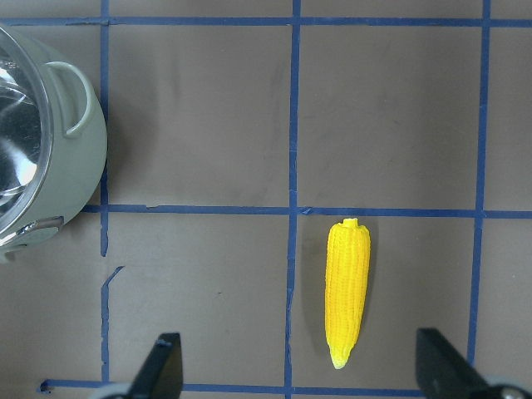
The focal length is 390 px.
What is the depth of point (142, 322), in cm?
50.9
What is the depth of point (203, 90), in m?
0.489
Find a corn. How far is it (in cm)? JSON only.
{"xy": [347, 244], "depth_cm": 45.2}
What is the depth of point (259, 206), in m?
0.496
